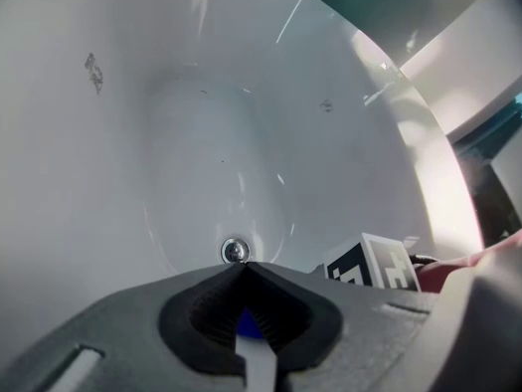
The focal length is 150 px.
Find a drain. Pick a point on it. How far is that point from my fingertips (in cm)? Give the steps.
Where the fingertips would meet: at (255, 260), depth ≈ 11.0 cm
Drain: at (235, 250), depth ≈ 33.0 cm
Forward = object depth − fingertip depth = 33.0 − 11.0 = 22.0 cm
Right of the fingertips ≈ -3.1 cm
Down from the fingertips ≈ 8.1 cm
Straight-line distance = √(forward² + right² + down²) = √(22.0² + (-3.1)² + 8.1²) = 23.6 cm
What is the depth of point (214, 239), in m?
0.322
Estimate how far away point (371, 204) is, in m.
0.265
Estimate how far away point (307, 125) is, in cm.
39.8
